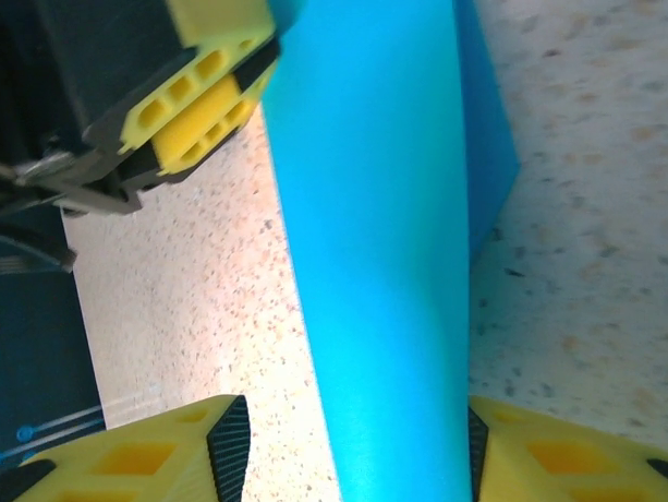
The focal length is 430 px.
Of the surface at [238, 215] and the surface at [548, 278], the one with the larger depth is the surface at [238, 215].
Between the surface at [615, 367] and the surface at [250, 395], the one lying at greater depth is the surface at [250, 395].
The depth gap between the surface at [565, 219] and the farther surface at [312, 336] is 7.6 cm.
By my estimate, the surface at [255, 469] is 23.2 cm from the camera.
The straight-line distance between the surface at [238, 215] and the surface at [615, 367] is 16.1 cm.
